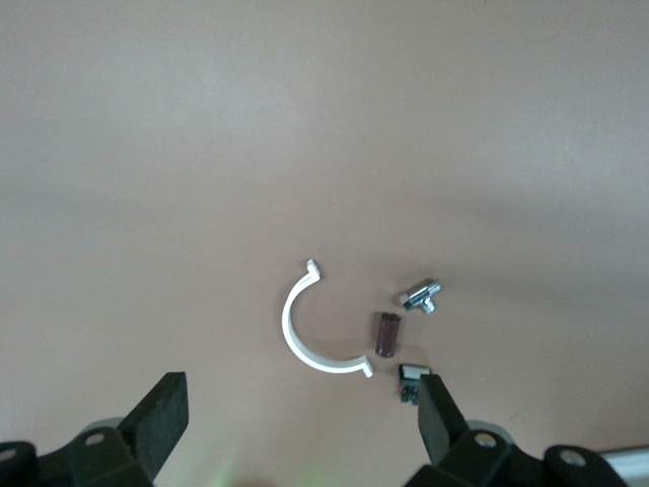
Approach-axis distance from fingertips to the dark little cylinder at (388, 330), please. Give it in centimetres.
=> 40.5
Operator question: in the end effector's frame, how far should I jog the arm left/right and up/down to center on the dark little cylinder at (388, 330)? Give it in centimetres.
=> right 9.9, down 9.4
